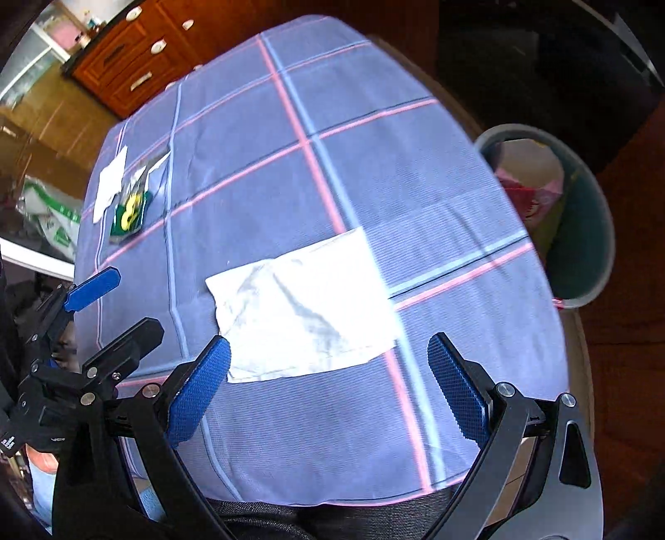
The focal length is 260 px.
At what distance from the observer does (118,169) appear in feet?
0.969

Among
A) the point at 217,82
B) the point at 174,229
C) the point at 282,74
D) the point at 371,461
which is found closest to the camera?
the point at 371,461

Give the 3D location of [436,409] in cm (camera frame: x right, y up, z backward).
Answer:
(7.2, -9.3, -14.1)

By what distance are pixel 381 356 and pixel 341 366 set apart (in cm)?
2.7

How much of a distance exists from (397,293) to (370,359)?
4.8 cm

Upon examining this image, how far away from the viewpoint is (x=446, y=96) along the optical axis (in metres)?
0.660

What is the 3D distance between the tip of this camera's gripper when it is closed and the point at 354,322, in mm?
38

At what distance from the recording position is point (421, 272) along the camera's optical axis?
16.6cm

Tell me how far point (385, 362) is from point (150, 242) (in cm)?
26.1

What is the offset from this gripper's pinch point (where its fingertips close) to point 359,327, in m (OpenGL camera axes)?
(0.019, -0.001, -0.034)

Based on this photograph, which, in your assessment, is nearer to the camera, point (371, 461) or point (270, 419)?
point (371, 461)

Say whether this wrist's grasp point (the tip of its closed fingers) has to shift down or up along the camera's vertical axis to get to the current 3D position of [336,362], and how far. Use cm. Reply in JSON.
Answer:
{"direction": "down", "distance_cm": 2.6}

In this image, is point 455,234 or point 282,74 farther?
point 282,74

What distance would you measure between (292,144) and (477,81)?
65.1 cm

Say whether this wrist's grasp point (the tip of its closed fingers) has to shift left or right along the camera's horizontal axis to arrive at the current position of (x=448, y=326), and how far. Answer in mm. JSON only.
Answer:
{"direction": "right", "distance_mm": 78}

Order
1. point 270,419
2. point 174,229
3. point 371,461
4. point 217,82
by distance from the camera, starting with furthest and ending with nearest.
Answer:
point 217,82 > point 174,229 > point 270,419 > point 371,461

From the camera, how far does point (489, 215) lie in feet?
0.531

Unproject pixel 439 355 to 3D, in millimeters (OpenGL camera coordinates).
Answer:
(47, -37, -97)

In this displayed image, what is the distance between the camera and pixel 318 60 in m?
0.246

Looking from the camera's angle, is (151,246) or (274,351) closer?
(274,351)

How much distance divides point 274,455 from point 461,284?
18.7cm

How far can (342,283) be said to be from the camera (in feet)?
0.539

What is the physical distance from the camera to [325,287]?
163mm

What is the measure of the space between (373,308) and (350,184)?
0.097 meters

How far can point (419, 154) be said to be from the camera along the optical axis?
18.6cm

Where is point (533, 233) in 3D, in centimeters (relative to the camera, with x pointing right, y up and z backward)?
(31.3, 5.4, -29.6)

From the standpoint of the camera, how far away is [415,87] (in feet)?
0.672
